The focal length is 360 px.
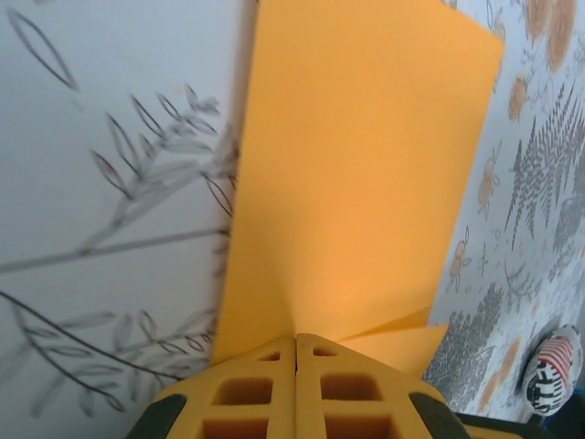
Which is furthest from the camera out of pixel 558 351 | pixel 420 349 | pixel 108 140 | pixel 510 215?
pixel 558 351

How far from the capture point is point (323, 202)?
89 mm

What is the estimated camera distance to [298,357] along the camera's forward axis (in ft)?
0.255

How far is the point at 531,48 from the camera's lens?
0.159 m

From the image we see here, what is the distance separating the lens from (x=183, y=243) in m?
0.066

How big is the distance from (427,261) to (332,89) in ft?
0.275

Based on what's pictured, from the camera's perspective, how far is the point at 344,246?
0.325 feet

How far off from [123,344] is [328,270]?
5.3cm

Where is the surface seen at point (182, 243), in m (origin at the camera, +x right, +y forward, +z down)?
(-0.020, 0.066, 0.004)

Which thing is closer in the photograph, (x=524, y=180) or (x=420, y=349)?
(x=420, y=349)

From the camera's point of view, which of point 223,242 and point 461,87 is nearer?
point 223,242

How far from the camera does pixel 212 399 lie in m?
0.064

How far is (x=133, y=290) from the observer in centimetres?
6.2

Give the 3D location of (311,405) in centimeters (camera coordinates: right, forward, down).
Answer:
(0.4, 6.0, 3.1)

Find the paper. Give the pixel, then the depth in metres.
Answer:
[366,165], 0.097 metres

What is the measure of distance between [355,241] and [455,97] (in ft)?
0.210

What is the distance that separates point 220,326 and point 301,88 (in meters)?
0.053

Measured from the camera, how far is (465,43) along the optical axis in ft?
0.386
